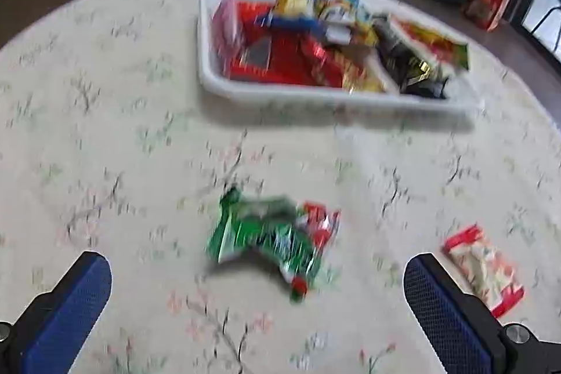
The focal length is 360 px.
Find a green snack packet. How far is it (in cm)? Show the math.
Pixel: (270, 242)
Endpoints: (219, 215), (321, 258)
Size in the image = √((321 - 219)² + (258 - 215)²) = 111 px
Actual size ≈ 6.0 cm
Depth = focal length × actual size / size in the image = 360 × 6.0 / 111 = 19.5 cm
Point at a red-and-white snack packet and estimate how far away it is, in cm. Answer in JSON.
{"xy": [485, 268], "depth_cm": 20.2}
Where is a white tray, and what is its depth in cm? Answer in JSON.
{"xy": [325, 94], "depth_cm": 27.8}
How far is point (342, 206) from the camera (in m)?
0.23
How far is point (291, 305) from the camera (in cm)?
17.6
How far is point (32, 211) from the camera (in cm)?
18.5
